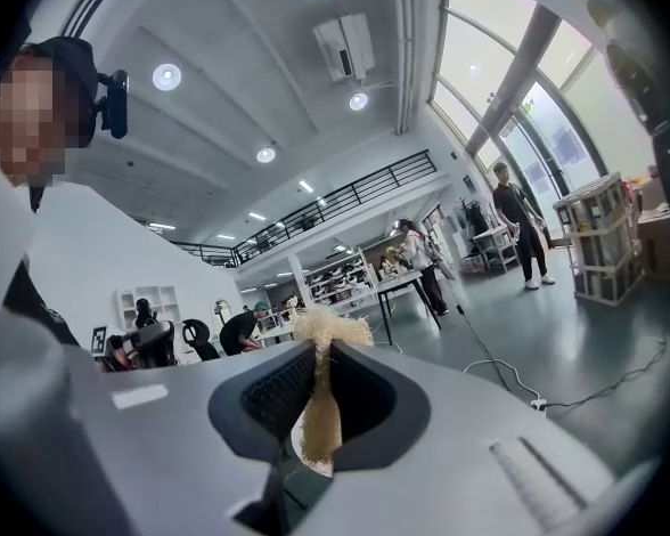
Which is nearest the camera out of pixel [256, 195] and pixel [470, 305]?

pixel [470, 305]

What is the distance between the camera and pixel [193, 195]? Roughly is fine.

477 centimetres

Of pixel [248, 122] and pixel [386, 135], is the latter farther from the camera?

yes

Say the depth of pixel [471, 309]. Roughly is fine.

191 centimetres

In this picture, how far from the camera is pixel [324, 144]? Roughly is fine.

460 centimetres

